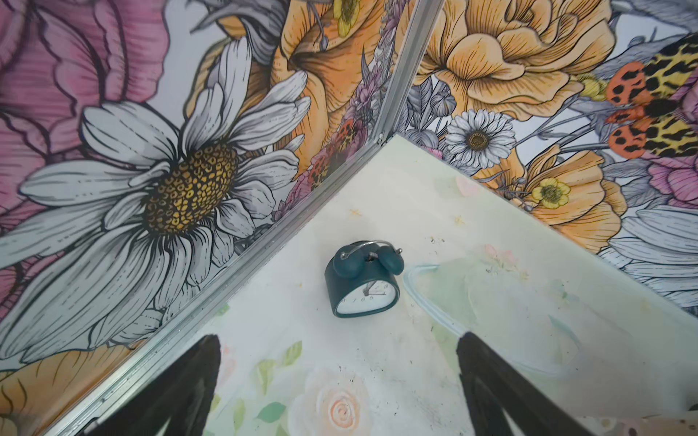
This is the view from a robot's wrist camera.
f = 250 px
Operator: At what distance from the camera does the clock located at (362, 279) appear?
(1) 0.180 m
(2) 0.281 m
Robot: 2
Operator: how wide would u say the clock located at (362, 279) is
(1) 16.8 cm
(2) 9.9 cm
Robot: 2
